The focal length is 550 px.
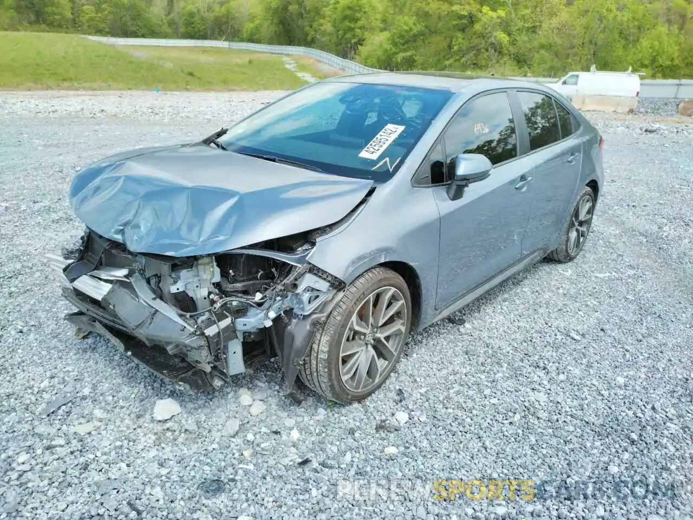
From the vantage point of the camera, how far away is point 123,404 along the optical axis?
3123 mm

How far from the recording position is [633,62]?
53.0m

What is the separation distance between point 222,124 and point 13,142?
5.04 metres

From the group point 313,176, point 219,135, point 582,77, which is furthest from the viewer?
point 582,77

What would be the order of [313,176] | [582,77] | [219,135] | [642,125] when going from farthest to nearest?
[582,77] > [642,125] > [219,135] > [313,176]

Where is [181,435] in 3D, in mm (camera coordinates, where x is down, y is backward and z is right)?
(933, -2928, -878)

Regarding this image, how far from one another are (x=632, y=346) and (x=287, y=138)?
290cm

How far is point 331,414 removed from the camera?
3152 mm

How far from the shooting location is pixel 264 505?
2531 millimetres

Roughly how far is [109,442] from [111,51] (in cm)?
5493

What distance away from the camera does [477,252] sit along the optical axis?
385 cm

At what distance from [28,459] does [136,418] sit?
531 mm

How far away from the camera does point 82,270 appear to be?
3287 mm

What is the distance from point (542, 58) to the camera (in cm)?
5578

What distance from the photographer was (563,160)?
4762 millimetres

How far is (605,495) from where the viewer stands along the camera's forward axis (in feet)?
8.71

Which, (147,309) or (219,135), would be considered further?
(219,135)

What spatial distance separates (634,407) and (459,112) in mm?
2141

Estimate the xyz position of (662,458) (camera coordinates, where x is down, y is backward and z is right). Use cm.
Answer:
(104, -290, 167)

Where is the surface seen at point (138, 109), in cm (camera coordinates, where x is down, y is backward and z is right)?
(-436, -1602, -603)

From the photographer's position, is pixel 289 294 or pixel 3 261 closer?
pixel 289 294

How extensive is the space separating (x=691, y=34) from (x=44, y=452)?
225ft

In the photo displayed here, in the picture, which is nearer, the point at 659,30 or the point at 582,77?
the point at 582,77
